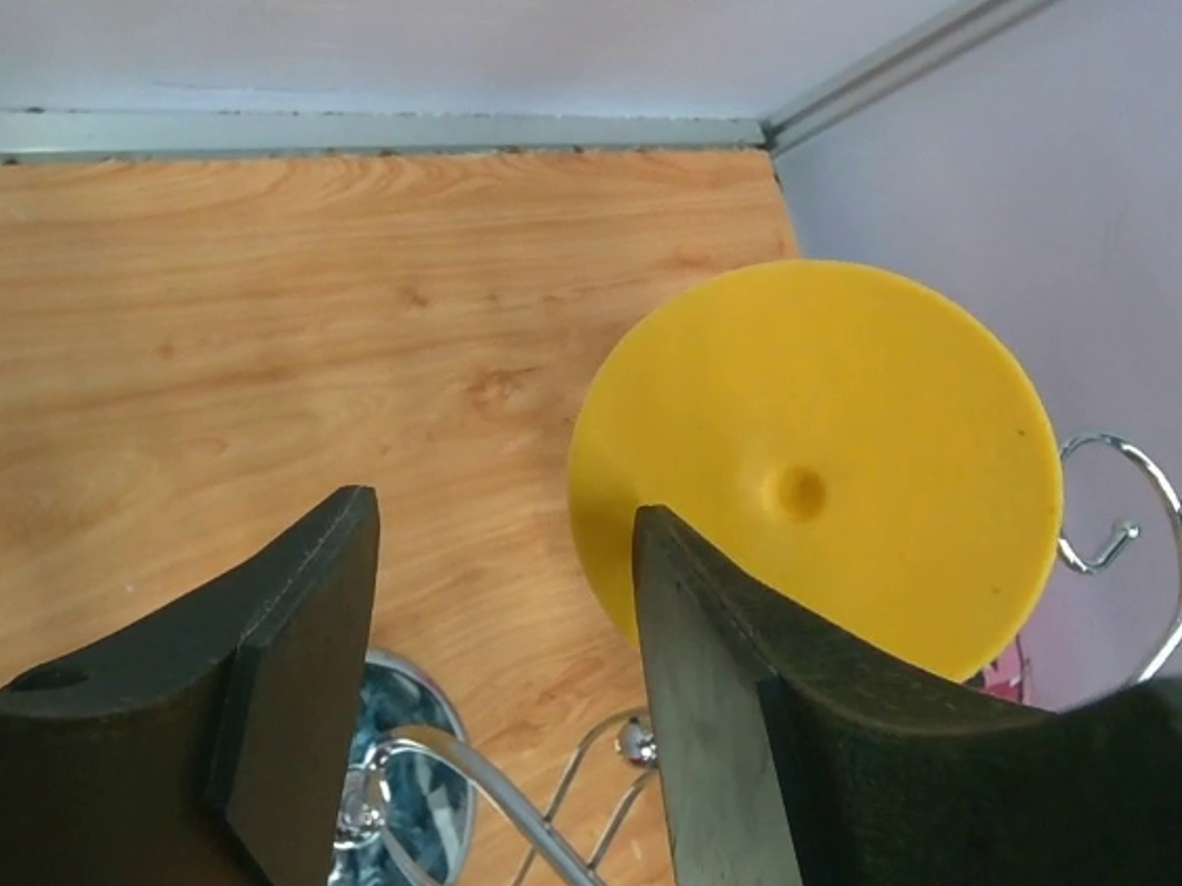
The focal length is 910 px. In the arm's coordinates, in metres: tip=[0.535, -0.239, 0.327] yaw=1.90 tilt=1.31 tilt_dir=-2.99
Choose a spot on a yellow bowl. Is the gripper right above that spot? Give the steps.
Yellow bowl: at (813, 412)
Spot straight below the gripper: (102, 660)
Error right in the picture: about 0.036 m
Error up in the picture: about 0.015 m
Picture right, in the arm's axes = (cos(yaw), sin(yaw)) = (cos(1.90), sin(1.90)) = (-0.323, 0.946)
Picture up, in the arm's axes = (-sin(yaw), cos(yaw)) = (-0.946, -0.323)
Move = error right * picture right + error up * picture up = 0.036 * (-0.323, 0.946) + 0.015 * (-0.946, -0.323) = (-0.026, 0.029) m
Target = tip + move = (0.535, -0.239) + (-0.026, 0.029) = (0.509, -0.210) m
Length of the move = sqrt((-0.026)^2 + 0.029^2) = 0.039 m
Lined up (within 0.02 m)? 0.039 >= 0.02, so no
